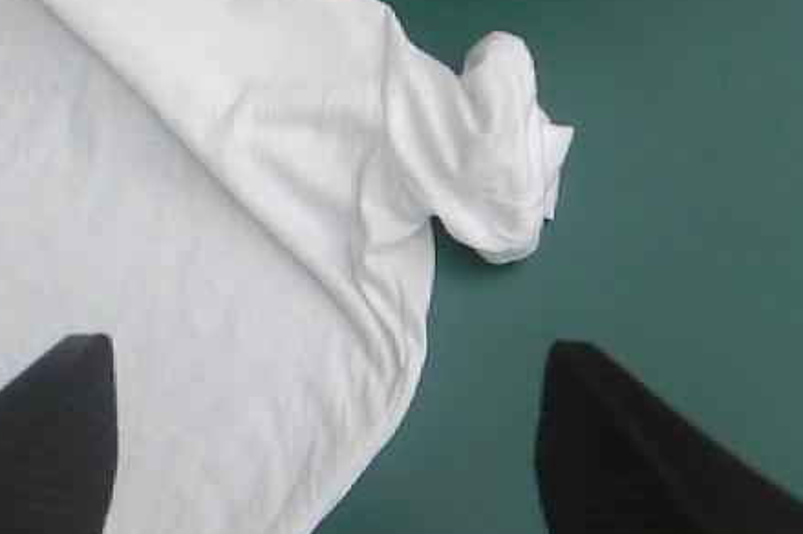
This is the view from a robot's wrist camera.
[request] Were the photo reflected across its horizontal midline, where would the shirt at (13, 97) end up, left or right?
[a] left
[b] right
[reply] [a]
[request] In the camera view, is neither 'the gripper is left of the bunched sleeve at (503, 161)' nor 'the bunched sleeve at (503, 161) is right of the gripper' false?
[a] no
[b] yes
[reply] [b]
